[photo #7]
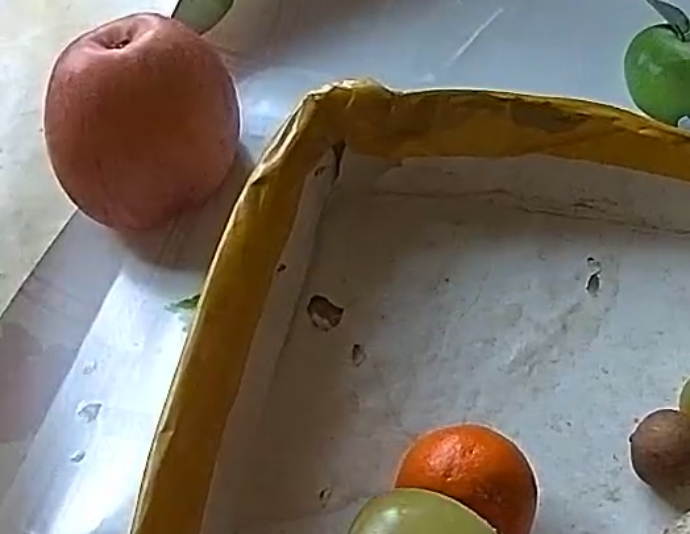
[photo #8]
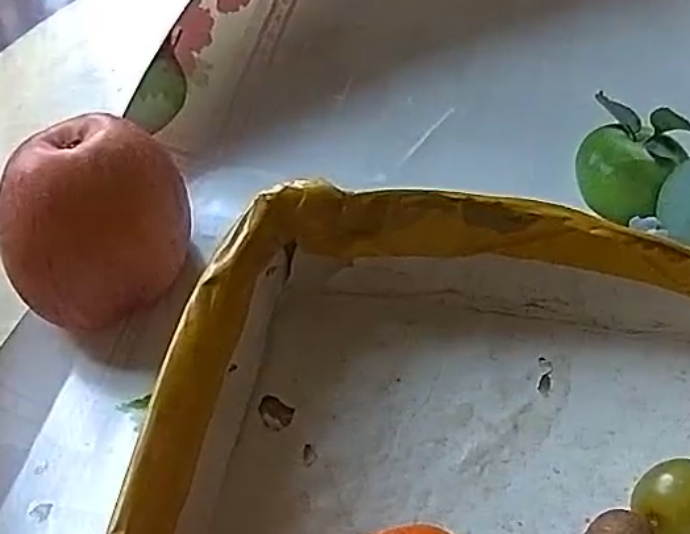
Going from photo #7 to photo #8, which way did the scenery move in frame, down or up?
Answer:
Down.
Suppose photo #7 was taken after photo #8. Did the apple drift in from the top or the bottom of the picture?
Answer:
The bottom.
